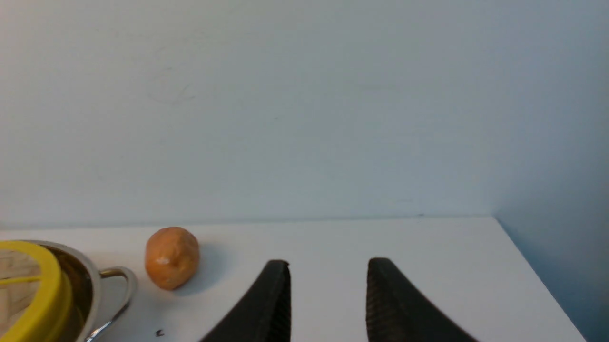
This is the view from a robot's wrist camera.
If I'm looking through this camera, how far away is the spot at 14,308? 36.1 cm
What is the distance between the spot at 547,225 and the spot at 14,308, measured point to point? 68.9 cm
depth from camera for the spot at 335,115 57.4 cm
